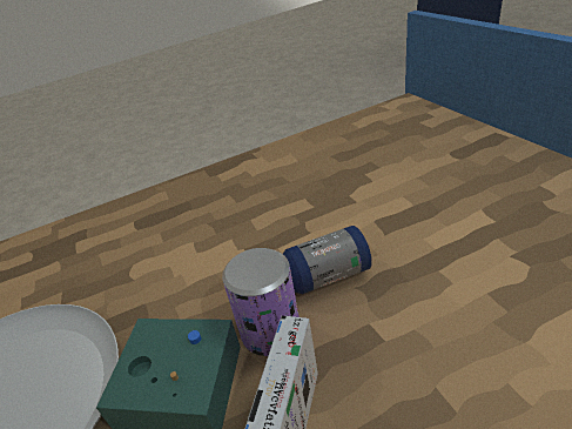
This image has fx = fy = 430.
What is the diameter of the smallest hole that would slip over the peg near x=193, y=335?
~13 mm.

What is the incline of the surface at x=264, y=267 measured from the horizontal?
~0°.

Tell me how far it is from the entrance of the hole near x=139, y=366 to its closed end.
~11 mm.

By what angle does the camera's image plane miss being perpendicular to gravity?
~55°.

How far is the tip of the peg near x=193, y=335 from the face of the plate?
~7 mm.

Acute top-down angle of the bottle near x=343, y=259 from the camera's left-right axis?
~21°.

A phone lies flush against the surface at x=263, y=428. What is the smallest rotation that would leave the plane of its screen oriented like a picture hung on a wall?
~90°.

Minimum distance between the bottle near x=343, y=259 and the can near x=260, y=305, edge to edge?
~6 mm.

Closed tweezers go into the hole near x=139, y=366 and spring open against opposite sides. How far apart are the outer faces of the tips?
~26 mm.

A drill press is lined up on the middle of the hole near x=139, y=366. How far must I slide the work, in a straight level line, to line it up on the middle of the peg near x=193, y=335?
~65 mm.

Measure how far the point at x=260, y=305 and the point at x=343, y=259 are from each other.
~148 mm.

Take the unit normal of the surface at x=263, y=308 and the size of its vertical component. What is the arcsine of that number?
~0°.

